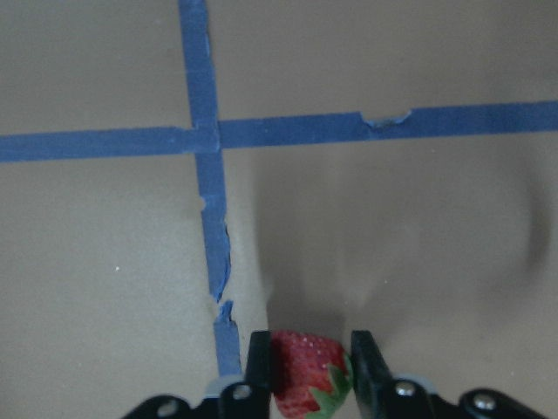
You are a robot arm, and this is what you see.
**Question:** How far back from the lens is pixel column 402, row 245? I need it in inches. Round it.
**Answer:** ~6 in.

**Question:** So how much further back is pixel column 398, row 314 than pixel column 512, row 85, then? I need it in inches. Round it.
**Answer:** ~1 in.

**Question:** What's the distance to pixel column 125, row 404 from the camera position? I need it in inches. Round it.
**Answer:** ~7 in.

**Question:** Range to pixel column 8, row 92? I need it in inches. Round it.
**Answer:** ~6 in.

